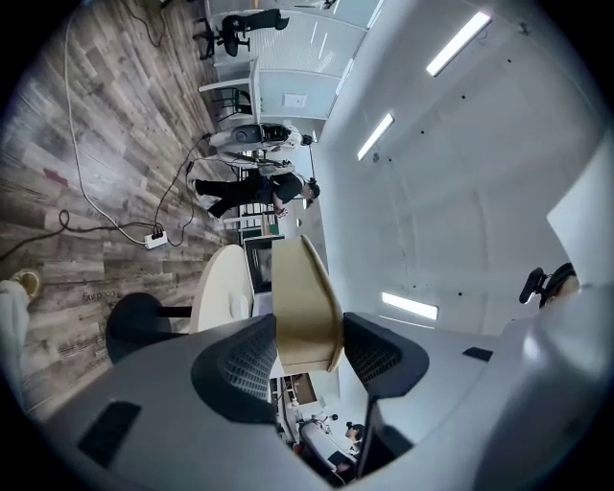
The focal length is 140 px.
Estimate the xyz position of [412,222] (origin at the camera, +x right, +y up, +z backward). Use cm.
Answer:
(222.8, 48.1, -269.2)

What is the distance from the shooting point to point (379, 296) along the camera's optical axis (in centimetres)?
368.8

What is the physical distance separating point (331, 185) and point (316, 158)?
1003 mm

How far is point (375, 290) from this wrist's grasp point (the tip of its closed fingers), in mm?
4280

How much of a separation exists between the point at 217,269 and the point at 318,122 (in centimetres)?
440.3

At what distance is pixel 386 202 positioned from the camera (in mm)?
3353

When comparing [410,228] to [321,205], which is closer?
[410,228]

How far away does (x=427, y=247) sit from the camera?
2.371m

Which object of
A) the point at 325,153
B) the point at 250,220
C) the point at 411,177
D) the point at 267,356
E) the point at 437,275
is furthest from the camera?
the point at 325,153

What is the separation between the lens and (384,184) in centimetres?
330.7

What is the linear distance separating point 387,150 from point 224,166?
12.175ft

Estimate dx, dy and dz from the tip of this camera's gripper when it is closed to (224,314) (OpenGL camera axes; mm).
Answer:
(-283, -176, -300)

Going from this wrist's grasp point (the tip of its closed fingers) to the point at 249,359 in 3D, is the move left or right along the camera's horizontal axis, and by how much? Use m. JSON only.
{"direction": "left", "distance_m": 0.038}

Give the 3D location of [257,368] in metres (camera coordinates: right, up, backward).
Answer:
(-0.029, -0.072, -0.066)

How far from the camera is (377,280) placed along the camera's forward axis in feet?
12.405

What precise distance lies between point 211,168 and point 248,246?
6.492 ft

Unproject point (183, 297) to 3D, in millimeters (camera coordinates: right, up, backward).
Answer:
(-1157, -499, -1058)

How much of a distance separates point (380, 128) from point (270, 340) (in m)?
3.181

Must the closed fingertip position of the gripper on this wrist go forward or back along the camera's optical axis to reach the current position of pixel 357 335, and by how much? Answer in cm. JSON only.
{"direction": "back", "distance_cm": 3.5}

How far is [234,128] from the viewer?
1.620 m

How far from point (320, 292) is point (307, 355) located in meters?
0.050

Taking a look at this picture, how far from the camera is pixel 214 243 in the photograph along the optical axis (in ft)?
6.350

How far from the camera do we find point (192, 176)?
4.374ft

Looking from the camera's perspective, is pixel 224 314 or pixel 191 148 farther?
pixel 191 148

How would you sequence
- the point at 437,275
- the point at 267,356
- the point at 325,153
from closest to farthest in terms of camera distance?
the point at 267,356 < the point at 437,275 < the point at 325,153

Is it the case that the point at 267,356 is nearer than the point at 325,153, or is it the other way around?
the point at 267,356

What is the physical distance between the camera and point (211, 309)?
13.34 inches
